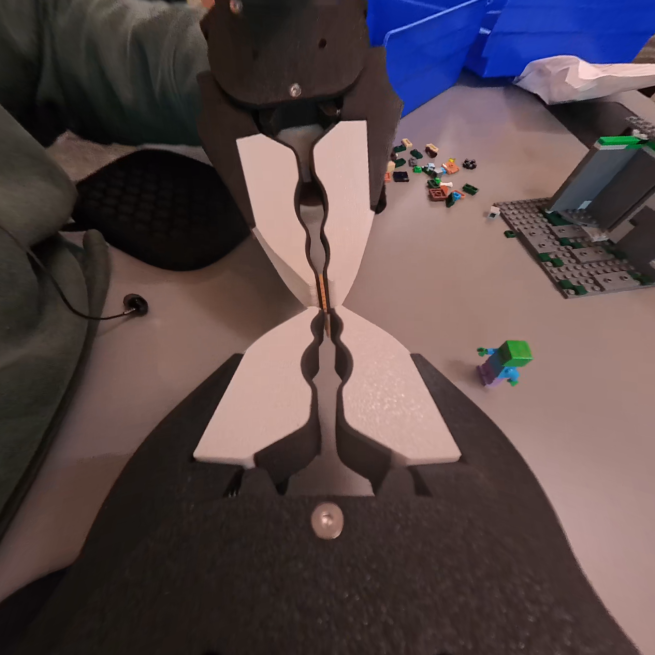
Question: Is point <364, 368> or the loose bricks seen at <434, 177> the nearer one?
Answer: point <364, 368>

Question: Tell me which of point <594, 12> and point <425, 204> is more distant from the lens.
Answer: point <594, 12>

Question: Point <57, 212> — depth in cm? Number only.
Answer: 19.2

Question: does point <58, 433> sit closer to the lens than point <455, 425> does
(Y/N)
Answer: N

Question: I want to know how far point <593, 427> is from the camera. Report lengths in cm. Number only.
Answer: 17.9

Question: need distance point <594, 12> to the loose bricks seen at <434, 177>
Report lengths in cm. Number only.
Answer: 39.3

